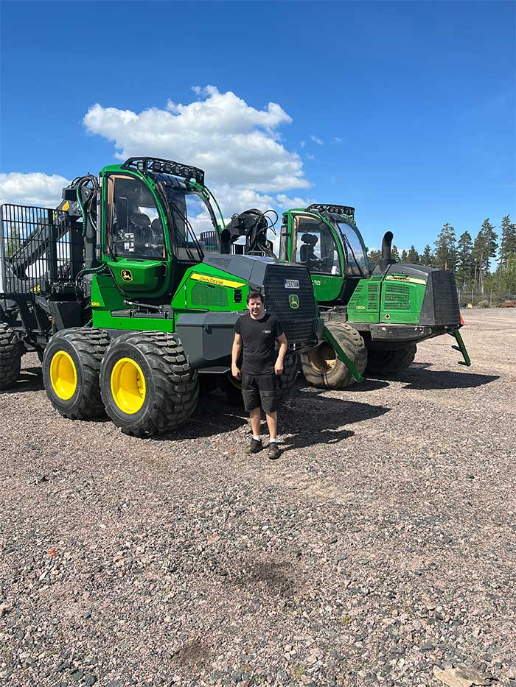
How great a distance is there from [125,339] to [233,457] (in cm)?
192

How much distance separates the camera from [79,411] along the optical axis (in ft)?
22.9

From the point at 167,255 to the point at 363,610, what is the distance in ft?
16.4

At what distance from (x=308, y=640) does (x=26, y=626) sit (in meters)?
1.50

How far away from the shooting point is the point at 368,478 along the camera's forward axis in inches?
200

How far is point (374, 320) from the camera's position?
32.3ft

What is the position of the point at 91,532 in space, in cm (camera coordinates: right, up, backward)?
(-120, -137, -400)

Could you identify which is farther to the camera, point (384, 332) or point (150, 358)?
point (384, 332)

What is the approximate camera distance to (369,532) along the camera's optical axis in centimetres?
402

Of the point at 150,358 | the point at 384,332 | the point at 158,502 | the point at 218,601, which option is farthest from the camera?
the point at 384,332

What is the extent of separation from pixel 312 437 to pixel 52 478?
2.87 m

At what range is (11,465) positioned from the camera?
5445 mm

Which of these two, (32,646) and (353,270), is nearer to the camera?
(32,646)

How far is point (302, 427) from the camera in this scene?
687 centimetres

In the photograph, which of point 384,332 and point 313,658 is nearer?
point 313,658

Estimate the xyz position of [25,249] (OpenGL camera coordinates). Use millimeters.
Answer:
(-4034, 1637, -9617)

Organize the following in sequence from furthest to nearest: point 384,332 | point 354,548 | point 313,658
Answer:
1. point 384,332
2. point 354,548
3. point 313,658

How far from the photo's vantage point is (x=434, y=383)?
34.3ft

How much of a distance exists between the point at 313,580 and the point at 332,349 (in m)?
6.46

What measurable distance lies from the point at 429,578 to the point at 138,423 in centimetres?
371

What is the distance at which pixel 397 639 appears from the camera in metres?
2.83

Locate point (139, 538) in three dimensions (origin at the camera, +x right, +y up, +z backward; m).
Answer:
(-0.83, -1.38, -3.91)

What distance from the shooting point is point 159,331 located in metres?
6.78
